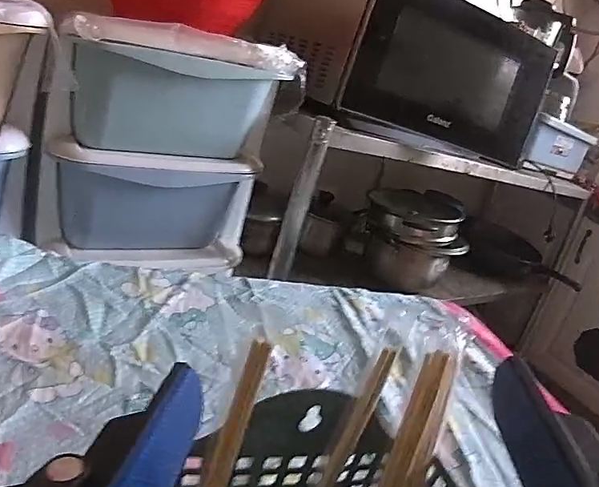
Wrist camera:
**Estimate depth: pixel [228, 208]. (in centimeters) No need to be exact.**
About 80 cm from the camera.

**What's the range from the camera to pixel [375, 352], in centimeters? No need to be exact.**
58 cm.

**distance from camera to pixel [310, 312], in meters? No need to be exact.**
About 0.63 m.

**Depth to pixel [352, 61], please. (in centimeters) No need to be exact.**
Roughly 75 cm.

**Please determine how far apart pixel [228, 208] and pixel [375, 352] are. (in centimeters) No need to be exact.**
~35 cm

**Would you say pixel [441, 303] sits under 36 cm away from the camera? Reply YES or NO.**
NO

